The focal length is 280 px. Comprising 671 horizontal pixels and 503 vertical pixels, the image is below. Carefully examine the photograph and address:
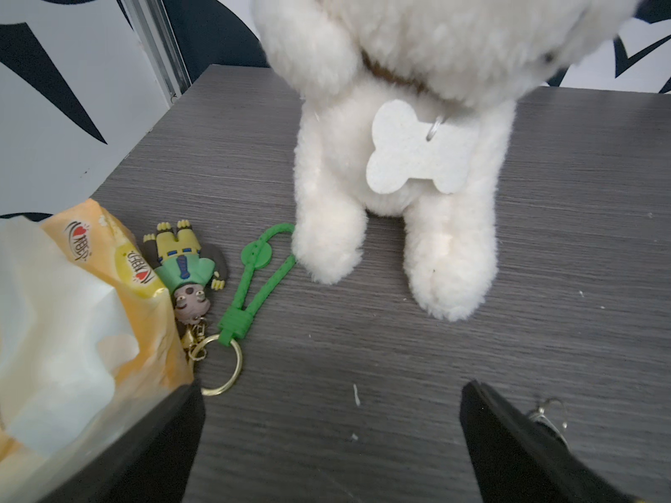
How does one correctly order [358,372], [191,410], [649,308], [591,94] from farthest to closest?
[591,94], [649,308], [358,372], [191,410]

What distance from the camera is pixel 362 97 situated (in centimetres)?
13.1

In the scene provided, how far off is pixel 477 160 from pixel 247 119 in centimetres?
28.2

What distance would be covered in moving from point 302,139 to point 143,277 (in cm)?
12.1

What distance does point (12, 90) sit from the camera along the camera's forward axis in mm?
239

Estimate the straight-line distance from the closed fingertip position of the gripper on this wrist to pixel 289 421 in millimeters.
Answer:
62

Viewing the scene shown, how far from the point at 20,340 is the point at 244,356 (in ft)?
0.308

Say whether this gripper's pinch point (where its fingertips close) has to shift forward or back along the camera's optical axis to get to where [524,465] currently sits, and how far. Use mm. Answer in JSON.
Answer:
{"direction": "back", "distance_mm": 26}

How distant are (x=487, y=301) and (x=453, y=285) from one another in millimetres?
44

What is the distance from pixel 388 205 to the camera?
165mm

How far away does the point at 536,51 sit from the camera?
0.295 ft

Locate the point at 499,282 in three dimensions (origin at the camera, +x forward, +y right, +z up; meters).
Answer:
(0.197, 0.112, -0.019)

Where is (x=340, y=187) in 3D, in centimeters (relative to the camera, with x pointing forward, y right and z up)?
(16.8, 0.3, 3.6)

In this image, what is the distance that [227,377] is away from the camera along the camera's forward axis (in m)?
0.157

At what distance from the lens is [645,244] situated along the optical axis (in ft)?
0.724

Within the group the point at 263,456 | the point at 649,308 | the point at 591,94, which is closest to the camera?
the point at 263,456

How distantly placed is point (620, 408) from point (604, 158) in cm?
24.1

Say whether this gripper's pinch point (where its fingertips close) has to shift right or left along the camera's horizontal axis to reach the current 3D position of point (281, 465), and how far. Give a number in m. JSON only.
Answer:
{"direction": "left", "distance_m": 0.022}

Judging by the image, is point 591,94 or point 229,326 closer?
point 229,326

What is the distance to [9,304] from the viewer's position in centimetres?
10.8

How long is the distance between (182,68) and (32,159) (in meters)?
0.248

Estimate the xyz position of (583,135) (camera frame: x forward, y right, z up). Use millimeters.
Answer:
(312, 269, 118)

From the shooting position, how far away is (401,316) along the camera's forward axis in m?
0.180

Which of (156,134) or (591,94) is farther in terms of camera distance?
(591,94)

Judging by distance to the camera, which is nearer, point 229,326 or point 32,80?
point 229,326

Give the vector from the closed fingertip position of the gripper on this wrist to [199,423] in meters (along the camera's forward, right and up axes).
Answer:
(0.001, -0.044, -0.008)

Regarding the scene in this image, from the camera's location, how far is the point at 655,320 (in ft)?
0.603
